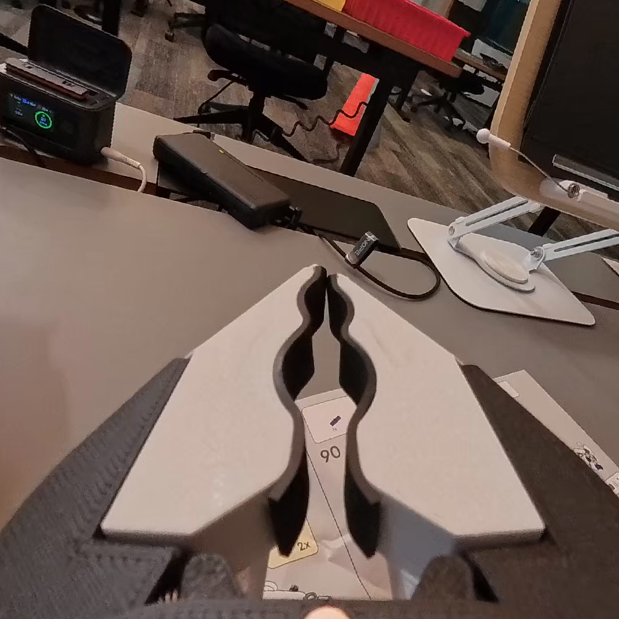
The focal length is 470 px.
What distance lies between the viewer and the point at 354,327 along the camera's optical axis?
106 millimetres

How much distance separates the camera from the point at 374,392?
0.09 m

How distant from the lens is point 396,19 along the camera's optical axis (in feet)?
4.95

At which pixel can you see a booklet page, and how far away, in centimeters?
(330, 451), 25.2 centimeters

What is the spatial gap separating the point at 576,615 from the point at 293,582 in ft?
0.54

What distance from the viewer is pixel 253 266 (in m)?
0.38

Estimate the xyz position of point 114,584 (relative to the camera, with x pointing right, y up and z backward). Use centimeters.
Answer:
(-2.4, -3.5, -5.9)

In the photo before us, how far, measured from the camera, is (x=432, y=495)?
0.222 feet

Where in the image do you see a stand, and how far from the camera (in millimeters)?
(538,50), 345 millimeters

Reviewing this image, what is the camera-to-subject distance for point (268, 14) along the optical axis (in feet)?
5.12

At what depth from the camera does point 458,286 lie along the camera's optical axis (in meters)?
0.48

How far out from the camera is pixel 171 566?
2.41 inches

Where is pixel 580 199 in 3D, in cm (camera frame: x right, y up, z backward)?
(22.7, 9.0, -37.5)
